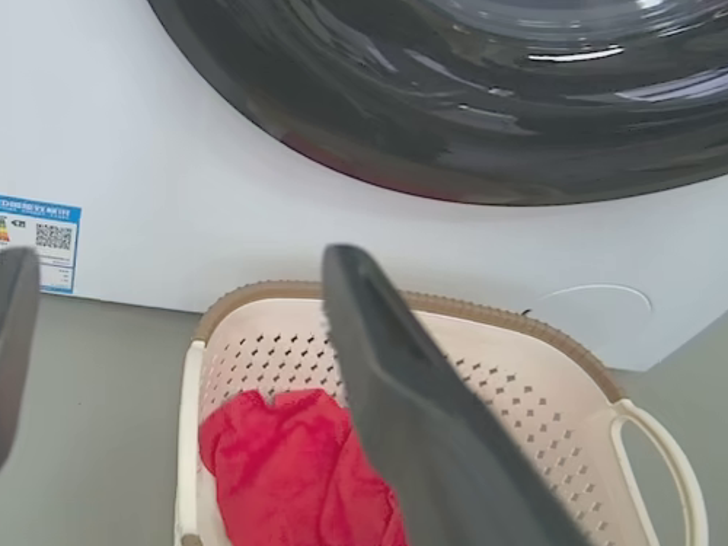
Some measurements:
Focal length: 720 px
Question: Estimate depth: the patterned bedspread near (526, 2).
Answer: This image doesn't seem to have a patterned bedspread in it.

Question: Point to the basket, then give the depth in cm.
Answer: (543, 388), 56.3 centimeters

